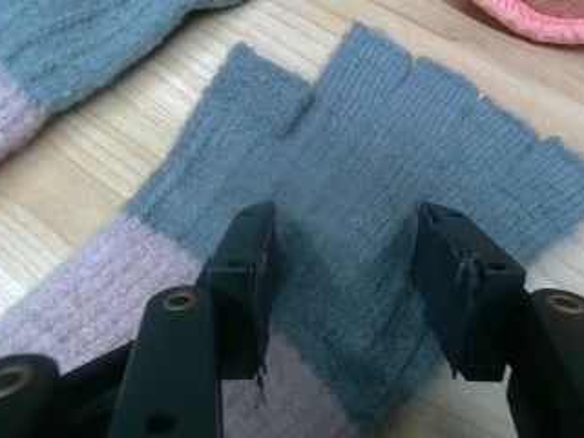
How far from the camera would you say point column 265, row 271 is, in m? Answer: 0.081 m
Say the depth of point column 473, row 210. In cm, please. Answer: 10.4 cm
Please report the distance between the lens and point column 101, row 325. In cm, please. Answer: 11.0 cm
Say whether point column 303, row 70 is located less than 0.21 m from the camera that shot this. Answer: yep
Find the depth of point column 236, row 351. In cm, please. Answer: 7.2 cm
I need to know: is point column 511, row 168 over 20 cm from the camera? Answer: nope
